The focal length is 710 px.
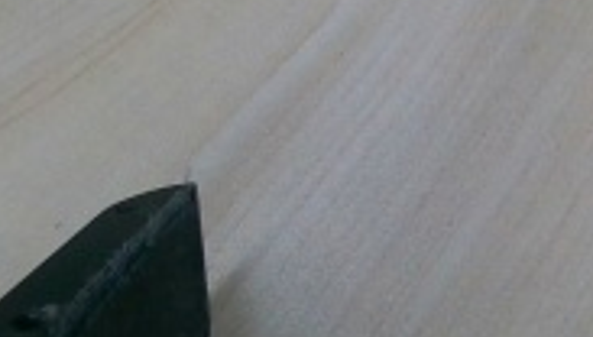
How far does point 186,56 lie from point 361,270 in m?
0.05

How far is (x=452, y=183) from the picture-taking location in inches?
4.38

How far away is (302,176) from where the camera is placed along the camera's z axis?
116mm

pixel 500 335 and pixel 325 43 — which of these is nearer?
pixel 500 335

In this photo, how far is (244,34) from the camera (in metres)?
0.13

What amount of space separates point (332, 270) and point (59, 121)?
2.16 inches

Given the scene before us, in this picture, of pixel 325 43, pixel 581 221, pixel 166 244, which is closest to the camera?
pixel 166 244

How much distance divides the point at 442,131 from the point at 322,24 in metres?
0.03

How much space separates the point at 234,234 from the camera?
0.11 m

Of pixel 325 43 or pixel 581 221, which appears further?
pixel 325 43

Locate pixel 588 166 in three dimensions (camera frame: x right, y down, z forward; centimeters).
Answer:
(4.8, 0.0, 10.9)

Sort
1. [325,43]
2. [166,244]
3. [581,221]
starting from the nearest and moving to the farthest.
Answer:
[166,244], [581,221], [325,43]

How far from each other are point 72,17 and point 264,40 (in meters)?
0.04

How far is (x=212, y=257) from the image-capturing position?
0.367 ft

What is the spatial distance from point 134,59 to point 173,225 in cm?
5.8

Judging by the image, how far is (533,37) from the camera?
12.3cm

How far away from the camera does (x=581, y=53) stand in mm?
120

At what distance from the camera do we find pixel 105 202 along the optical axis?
0.12 meters

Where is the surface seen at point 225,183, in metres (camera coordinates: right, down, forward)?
(-0.011, 0.002, 0.118)

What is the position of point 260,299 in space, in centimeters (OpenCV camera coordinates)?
(-0.5, 2.0, 10.7)

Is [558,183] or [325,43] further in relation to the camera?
[325,43]

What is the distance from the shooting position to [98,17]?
13.9 centimetres
